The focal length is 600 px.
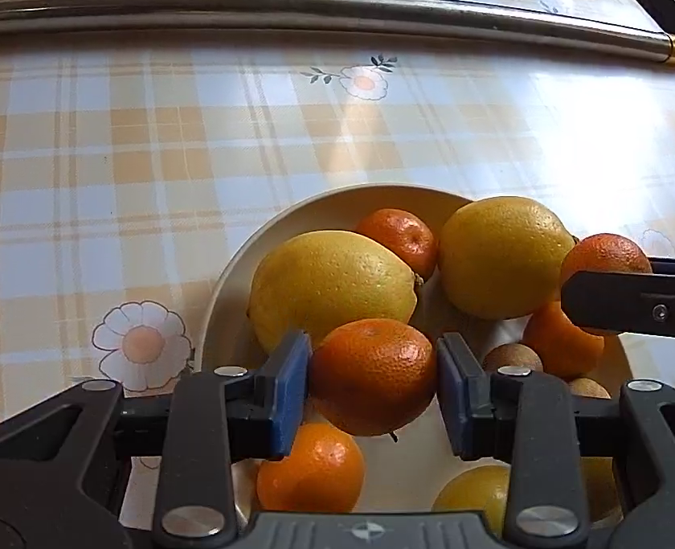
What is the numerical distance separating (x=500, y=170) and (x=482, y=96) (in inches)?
2.57

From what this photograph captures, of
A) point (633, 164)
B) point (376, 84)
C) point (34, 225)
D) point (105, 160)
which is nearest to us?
point (34, 225)

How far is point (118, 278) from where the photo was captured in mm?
244

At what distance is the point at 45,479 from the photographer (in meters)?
0.068

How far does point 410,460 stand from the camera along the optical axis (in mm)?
234

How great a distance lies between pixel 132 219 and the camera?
25.9 cm

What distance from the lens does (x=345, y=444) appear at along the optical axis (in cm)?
20.3

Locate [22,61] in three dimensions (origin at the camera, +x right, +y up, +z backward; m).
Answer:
(-0.176, 0.112, -0.284)

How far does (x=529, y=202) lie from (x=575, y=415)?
0.175 m

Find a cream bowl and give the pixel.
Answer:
(251,257)

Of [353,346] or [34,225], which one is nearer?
[353,346]

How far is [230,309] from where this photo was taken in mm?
225

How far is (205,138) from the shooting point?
0.294 meters

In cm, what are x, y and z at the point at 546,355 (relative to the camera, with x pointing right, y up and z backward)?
(9.2, -3.7, -25.4)

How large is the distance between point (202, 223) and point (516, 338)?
156 mm

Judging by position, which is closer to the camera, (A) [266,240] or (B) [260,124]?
(A) [266,240]

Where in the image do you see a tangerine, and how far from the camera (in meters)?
(372, 374), 0.131 meters

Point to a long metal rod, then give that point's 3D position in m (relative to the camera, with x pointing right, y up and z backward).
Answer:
[219,6], at (-0.070, 0.152, -0.318)

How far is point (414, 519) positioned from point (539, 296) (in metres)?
0.204

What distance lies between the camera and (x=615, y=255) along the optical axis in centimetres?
19.2
